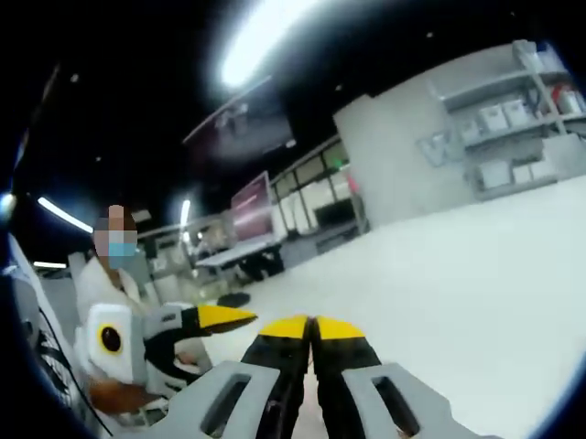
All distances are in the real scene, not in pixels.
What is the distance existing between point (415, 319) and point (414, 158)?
2.729 meters

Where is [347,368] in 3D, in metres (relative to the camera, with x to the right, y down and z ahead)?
(0.015, 0.053, 0.057)

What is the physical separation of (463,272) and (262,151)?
2.297 feet

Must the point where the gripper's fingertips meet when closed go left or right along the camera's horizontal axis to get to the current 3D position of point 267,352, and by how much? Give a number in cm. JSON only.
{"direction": "left", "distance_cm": 2.7}

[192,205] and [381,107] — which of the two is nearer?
[381,107]

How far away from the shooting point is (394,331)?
0.629 feet

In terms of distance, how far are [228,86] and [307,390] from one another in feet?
8.403

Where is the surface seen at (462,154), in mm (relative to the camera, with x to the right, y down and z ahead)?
(1671, -786, 1460)

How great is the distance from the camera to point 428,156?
215.3 centimetres

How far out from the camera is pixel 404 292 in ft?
0.916

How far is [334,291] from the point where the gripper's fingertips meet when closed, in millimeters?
276

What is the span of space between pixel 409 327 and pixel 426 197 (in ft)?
8.694

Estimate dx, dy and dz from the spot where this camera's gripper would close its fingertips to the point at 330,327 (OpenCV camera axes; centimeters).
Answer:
(0.1, -0.4, -3.9)

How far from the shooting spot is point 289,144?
2.041 ft

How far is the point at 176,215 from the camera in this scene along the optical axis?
3.932m

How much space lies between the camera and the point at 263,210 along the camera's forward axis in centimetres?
69.7

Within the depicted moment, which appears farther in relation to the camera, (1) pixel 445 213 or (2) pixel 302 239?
(2) pixel 302 239

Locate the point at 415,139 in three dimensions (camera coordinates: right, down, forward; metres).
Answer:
(1.524, -1.239, 2.214)

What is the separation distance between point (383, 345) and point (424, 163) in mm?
2747

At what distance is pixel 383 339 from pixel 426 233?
572 millimetres

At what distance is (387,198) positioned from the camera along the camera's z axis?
103.64 inches

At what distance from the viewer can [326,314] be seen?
29.7cm

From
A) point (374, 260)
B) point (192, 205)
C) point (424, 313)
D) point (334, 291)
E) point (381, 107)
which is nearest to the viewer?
point (424, 313)

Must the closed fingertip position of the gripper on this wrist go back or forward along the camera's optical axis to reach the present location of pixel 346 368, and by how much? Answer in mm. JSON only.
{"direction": "back", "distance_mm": 70}

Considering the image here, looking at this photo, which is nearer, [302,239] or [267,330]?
[267,330]

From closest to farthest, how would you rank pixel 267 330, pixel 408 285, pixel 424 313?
pixel 267 330 → pixel 424 313 → pixel 408 285

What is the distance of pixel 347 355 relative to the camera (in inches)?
2.56
